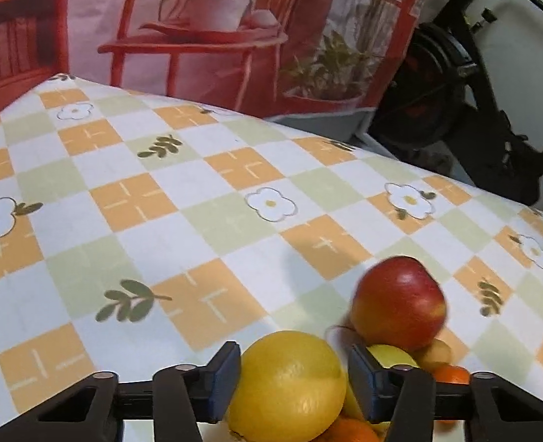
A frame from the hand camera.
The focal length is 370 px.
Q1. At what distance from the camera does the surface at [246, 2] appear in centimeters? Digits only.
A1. 71.1

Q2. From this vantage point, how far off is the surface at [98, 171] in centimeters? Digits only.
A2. 29.6

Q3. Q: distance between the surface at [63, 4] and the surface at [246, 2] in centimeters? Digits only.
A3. 38.3

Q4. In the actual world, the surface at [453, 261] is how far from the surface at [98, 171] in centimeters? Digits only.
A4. 32.6

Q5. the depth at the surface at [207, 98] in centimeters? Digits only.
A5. 83.9

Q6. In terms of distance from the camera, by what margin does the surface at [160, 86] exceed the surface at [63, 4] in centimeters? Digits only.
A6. 25.9

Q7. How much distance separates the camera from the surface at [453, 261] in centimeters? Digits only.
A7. 31.5

